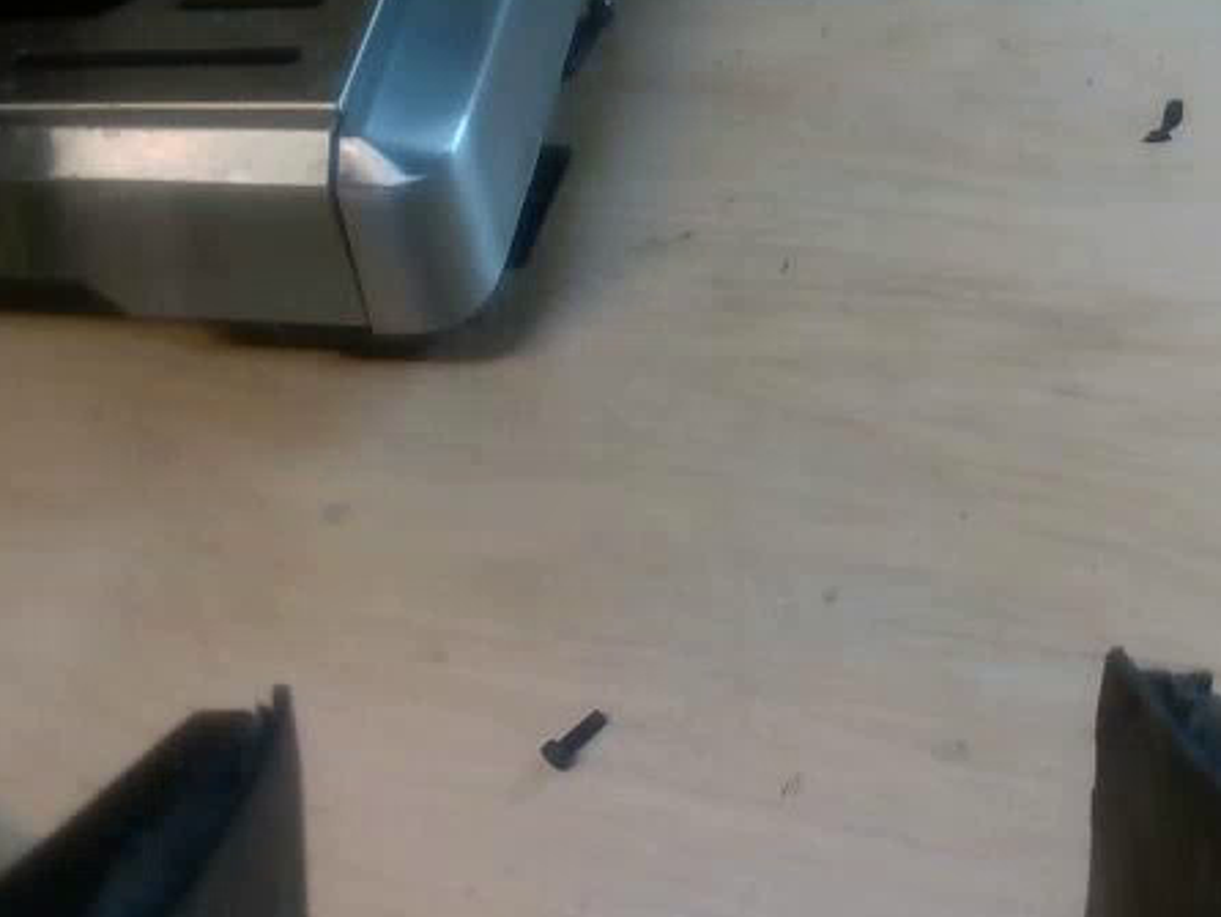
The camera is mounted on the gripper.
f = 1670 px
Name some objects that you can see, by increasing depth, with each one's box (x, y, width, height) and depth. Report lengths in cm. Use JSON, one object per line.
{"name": "small black screw", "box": [539, 709, 69, 63], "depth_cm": 30.9}
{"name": "black plastic object", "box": [506, 142, 66, 129], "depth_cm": 39.0}

